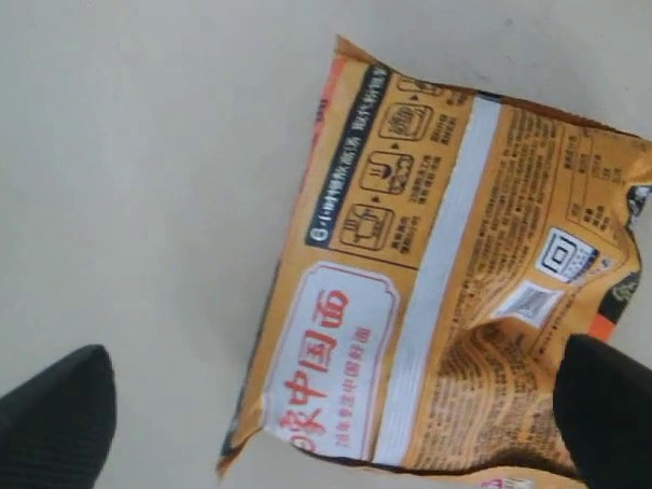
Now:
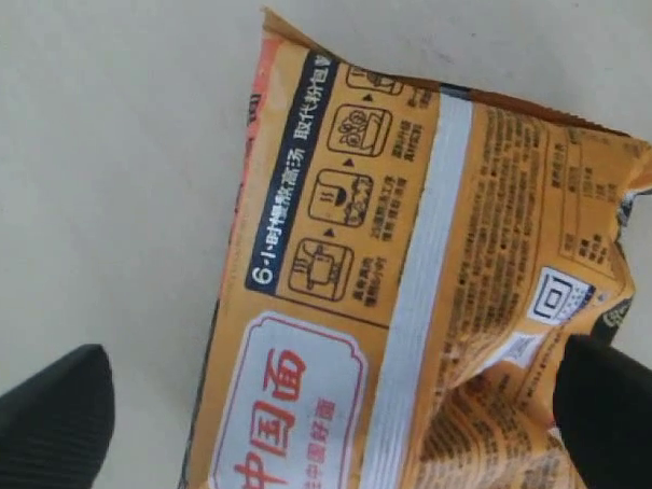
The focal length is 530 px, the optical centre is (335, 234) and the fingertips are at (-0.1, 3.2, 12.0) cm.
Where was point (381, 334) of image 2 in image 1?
[412, 274]
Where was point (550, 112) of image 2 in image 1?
[569, 116]
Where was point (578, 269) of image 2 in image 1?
[582, 232]
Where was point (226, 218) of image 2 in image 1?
[288, 202]
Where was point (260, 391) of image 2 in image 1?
[310, 322]
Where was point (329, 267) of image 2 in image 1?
[373, 225]
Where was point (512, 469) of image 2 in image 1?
[520, 405]
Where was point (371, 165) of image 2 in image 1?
[413, 147]
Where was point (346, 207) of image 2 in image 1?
[390, 179]
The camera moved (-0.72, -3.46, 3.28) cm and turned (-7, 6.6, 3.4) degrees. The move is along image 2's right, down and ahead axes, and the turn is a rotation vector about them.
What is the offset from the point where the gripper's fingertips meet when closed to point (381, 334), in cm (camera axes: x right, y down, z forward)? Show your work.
In image 1: (412, 274)
Lens distortion: small
Without the rotation = (412, 274) rotated by (7, -6.6, -3.4) degrees = (351, 206)
Shift in y = 206 - 334 = -128 px
Pixels from centre = 206 - 234 = -28 px
Depth = (focal length × move down - pixels from centre × move ahead) / shift = (530 × (-3.46) - (-28) × 3.28) / (-128) = (-1833.8 - (-91.84)) / (-128) = -1741.96 / (-128) = 13.6 cm
Right of the camera = (x - centre x) × depth / focal length = (381 - 335) × 13.6 / 530 = 1.2 cm
Down from the camera = (y - centre y) × depth / focal length = (334 - 234) × 13.6 / 530 = 2.6 cm
Offset = (right, down, depth) - fingertips = (1.2, 2.6, 13.6) - (-0.1, 3.2, 12.0) = (1.3, -0.6, 1.6) cm
Between the fingers? no
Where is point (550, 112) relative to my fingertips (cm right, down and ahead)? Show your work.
In image 1: (569, 116)
Lens distortion: small
Without the rotation = (569, 116) rotated by (7, -6.6, -3.4) degrees = (497, 40)
Shift in y = 40 - 112 = -72 px
Pixels from centre = 40 - 234 = -194 px
Depth = (focal length × move down - pixels from centre × move ahead) / shift = (530 × (-3.46) - (-194) × 3.28) / (-72) = (-1833.8 - (-636.32)) / (-72) = -1197.48 / (-72) = 16.6 cm
Right of the camera = (x - centre x) × depth / focal length = (550 - 335) × 16.6 / 530 = 6.7 cm
Down from the camera = (y - centre y) × depth / focal length = (112 - 234) × 16.6 / 530 = -3.8 cm
Offset = (right, down, depth) - fingertips = (6.7, -3.8, 16.6) - (-0.1, 3.2, 12.0) = (6.8, -7.0, 4.6) cm
Between the fingers? no
